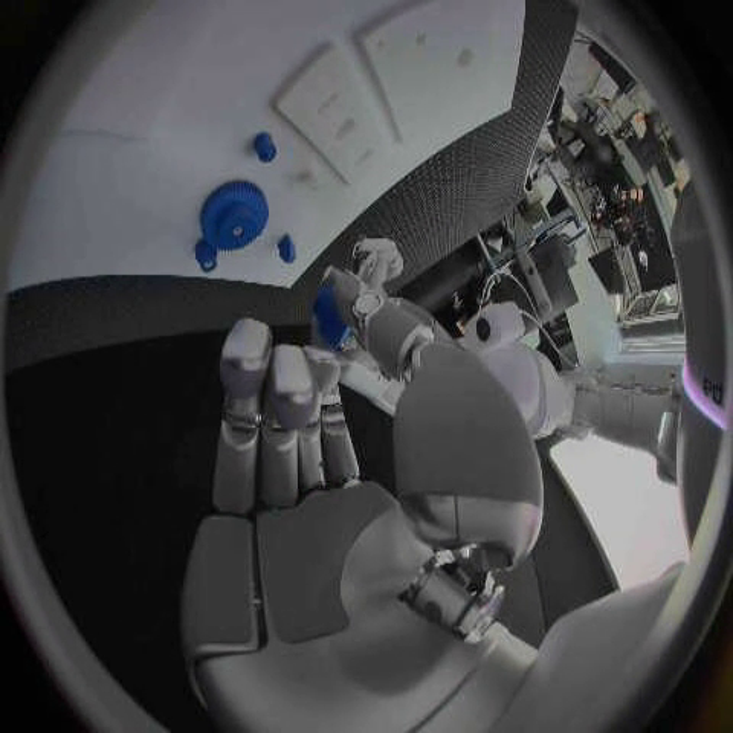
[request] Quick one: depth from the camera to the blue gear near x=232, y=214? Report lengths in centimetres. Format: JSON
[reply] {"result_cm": 12.8}
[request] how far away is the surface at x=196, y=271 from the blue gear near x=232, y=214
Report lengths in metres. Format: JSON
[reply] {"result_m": 0.085}
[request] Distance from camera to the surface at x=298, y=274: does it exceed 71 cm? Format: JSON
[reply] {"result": false}
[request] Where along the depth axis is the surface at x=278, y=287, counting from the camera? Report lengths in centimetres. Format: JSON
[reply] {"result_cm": 30.6}
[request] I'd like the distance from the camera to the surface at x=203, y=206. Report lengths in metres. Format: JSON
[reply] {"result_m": 0.119}
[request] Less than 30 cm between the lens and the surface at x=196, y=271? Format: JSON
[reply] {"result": true}
